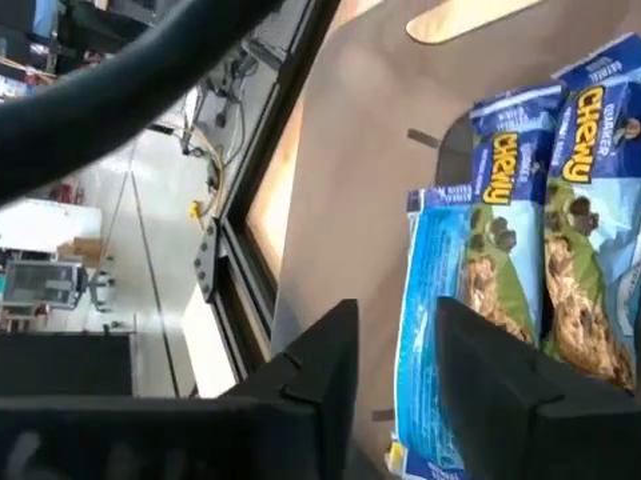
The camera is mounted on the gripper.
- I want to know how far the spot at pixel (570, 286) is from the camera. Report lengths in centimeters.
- 12.1 cm
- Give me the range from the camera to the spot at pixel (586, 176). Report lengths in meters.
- 0.122 m
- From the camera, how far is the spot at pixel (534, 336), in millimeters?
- 127 mm
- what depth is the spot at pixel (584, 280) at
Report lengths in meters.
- 0.118 m
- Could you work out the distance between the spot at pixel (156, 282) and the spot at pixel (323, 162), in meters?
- 3.506 m
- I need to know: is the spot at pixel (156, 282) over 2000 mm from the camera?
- Yes
